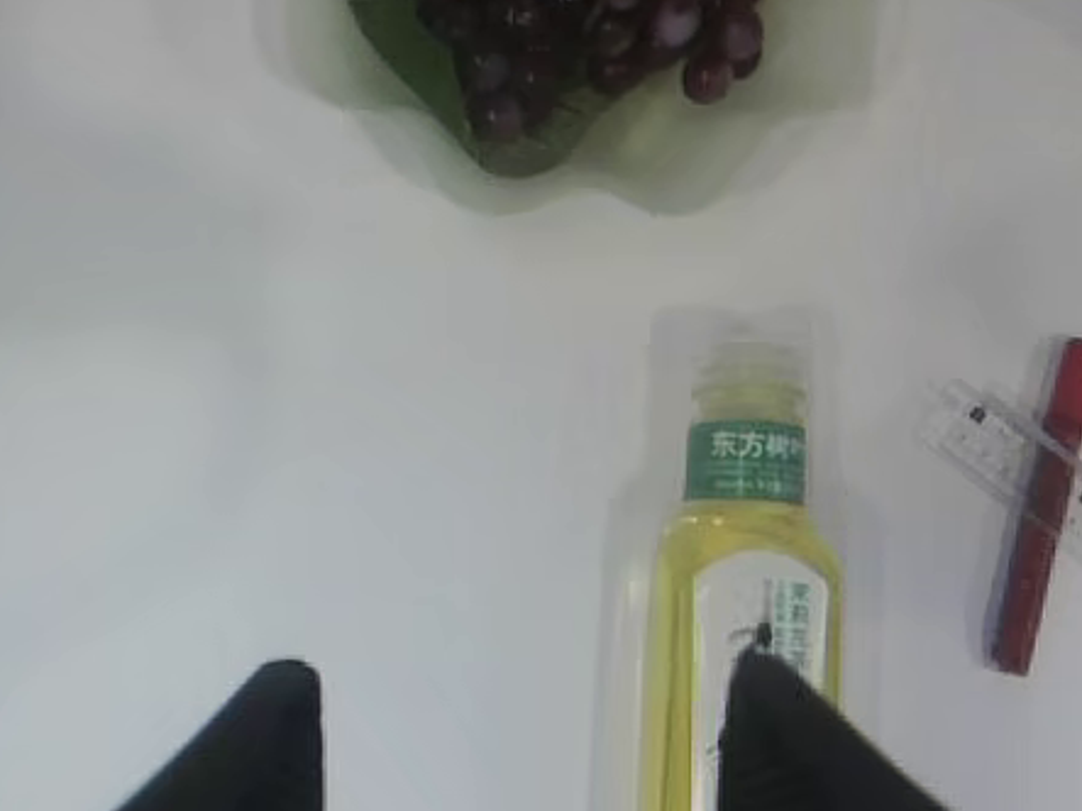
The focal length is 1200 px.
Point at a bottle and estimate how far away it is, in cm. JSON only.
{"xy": [748, 575], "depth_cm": 38.4}
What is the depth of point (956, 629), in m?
0.447
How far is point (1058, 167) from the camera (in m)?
0.479
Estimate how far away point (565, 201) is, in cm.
46.3
